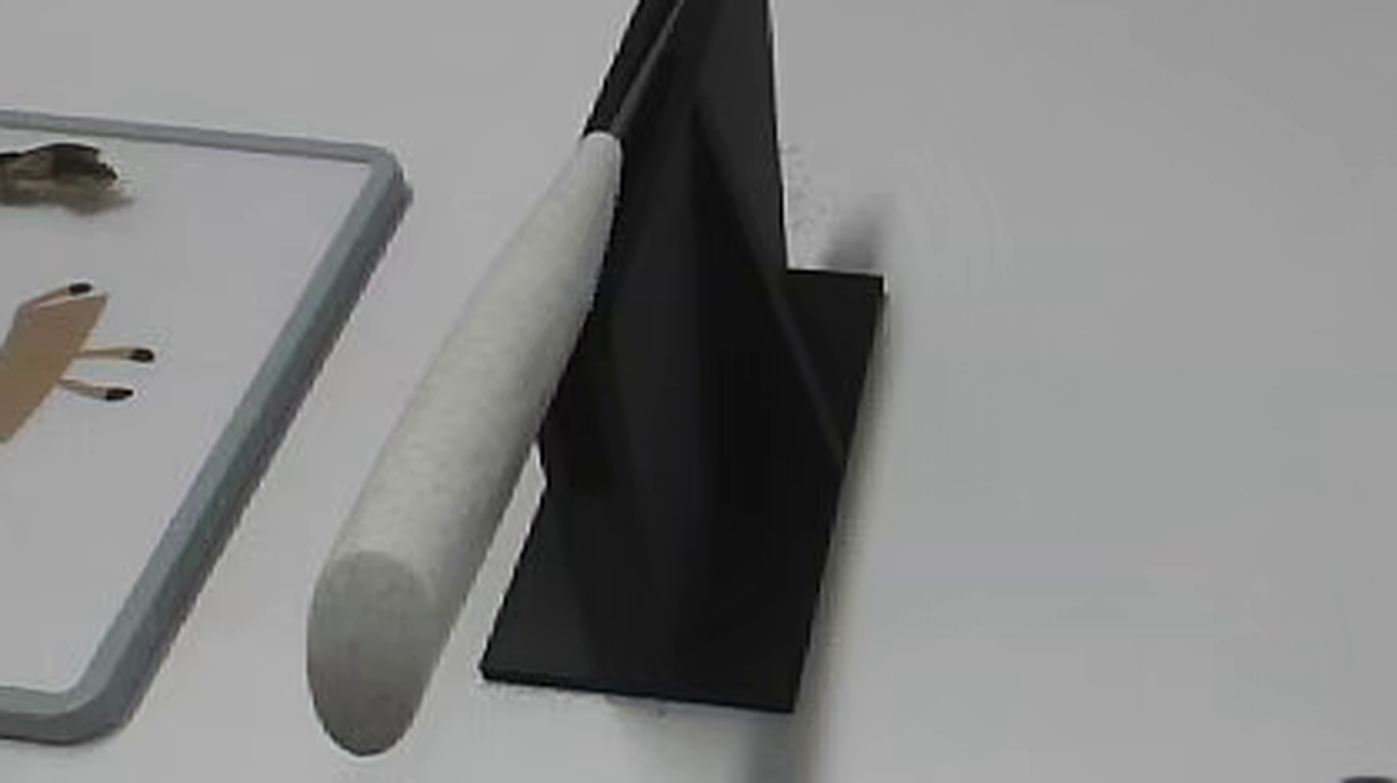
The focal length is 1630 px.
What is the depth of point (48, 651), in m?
0.398
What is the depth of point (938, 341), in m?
0.476
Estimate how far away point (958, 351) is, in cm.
47.3
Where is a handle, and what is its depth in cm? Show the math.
Pixel: (468, 434)
Opposite edges: (404, 411), (523, 463)
Apparent size = √((523 − 404)² + (463 − 411)²) = 130 px
Actual size ≈ 2.0 cm
Depth = focal length × actual size ÷ apparent size = 1630 × 2.0 ÷ 130 = 25.1 cm
